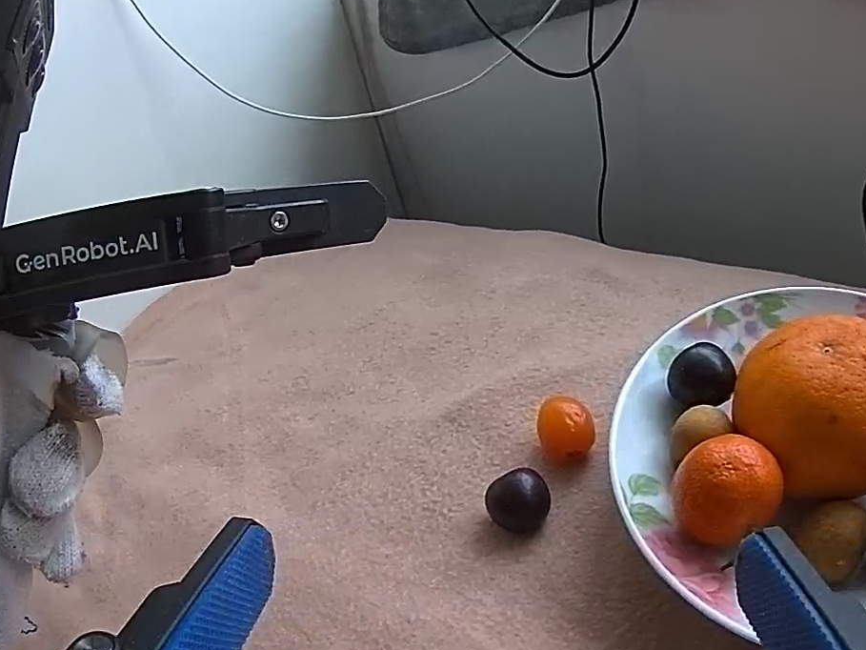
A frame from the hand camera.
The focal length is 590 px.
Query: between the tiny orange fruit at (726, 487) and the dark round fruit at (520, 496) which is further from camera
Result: That would be the dark round fruit.
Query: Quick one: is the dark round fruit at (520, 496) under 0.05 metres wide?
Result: Yes
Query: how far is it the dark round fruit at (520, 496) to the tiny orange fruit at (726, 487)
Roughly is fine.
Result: roughly 8 centimetres
